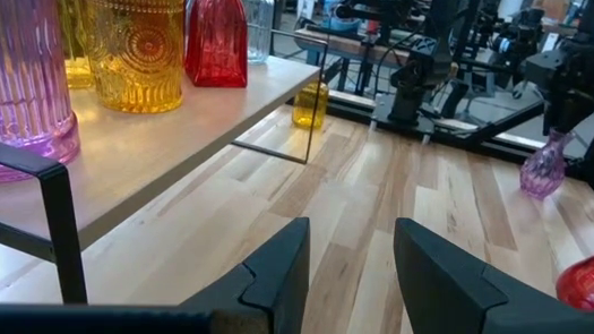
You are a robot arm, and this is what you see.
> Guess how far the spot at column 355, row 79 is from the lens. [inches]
111.1
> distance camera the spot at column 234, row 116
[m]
0.300
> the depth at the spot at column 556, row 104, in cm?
49.9
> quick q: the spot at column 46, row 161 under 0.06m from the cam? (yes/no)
No.
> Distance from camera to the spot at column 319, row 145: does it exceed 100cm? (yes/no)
No.
